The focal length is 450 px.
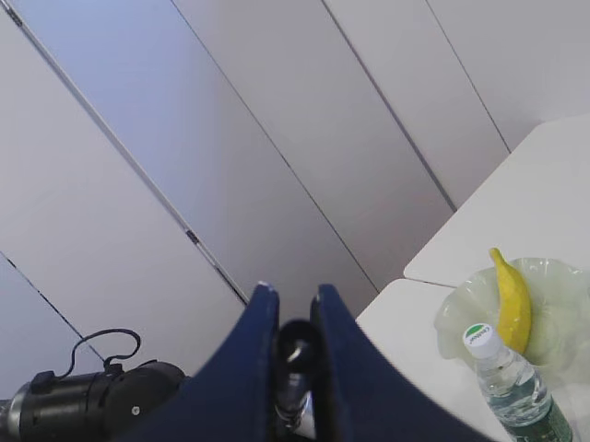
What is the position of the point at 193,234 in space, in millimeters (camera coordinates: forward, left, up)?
(1334, 305, -92)

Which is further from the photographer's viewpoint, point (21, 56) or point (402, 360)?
point (21, 56)

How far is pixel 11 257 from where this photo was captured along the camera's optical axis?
46.53 inches

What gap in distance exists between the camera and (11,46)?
1.143 meters

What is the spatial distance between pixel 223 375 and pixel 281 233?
1.394 m

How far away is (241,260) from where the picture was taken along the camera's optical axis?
1.394 m

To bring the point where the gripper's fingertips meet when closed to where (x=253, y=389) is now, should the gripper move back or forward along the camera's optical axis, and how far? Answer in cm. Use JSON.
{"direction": "back", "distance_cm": 4.8}

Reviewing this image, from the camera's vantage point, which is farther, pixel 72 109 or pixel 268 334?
pixel 72 109

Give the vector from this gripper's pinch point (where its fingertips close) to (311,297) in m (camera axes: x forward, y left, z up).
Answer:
(1.394, -0.049, -0.293)

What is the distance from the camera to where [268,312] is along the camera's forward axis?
99 mm

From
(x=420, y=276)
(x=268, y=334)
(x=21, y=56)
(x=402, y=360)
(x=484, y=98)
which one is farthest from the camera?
(x=484, y=98)

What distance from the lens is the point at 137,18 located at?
4.199 ft

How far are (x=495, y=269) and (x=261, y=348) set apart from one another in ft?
2.348

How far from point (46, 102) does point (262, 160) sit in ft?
2.012

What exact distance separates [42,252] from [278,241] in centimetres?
66.4

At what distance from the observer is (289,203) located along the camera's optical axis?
1.492 meters

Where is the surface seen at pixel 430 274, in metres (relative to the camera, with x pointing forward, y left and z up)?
(0.914, -0.268, -0.145)

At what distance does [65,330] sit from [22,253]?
23.7cm

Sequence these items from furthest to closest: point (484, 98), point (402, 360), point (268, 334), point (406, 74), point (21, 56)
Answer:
point (406, 74) → point (484, 98) → point (21, 56) → point (402, 360) → point (268, 334)

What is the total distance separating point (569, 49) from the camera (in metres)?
1.030

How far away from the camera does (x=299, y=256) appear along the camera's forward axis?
1499 mm

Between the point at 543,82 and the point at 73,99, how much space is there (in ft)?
3.945

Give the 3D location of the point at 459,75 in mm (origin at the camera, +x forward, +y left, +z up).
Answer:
(1311, -469, 369)

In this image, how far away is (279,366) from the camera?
0.301 ft

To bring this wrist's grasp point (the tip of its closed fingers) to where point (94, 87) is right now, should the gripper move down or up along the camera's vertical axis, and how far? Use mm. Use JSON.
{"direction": "up", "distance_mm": 334}

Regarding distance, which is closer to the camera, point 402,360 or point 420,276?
point 402,360

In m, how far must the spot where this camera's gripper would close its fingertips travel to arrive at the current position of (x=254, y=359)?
0.040
